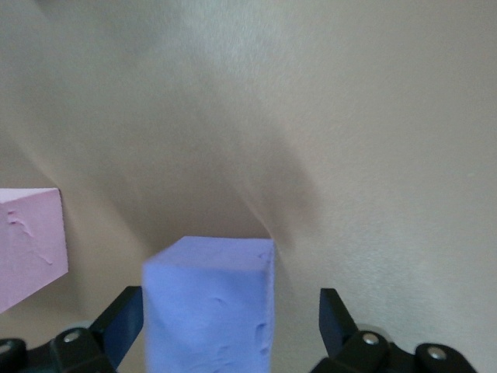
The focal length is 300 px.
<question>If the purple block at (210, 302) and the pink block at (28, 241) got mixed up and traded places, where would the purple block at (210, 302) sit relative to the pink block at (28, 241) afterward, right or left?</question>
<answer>Left</answer>
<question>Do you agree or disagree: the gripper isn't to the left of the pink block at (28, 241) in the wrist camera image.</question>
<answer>Agree</answer>
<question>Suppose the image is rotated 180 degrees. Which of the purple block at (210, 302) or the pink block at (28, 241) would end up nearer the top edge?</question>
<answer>The purple block</answer>
